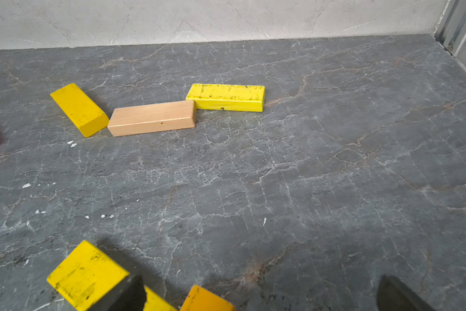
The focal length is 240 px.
TCP lateral offset to the yellow block at x=88, y=116: left by 194 millimetres
remaining end effector advance to the yellow block at x=88, y=116: 187 millimetres
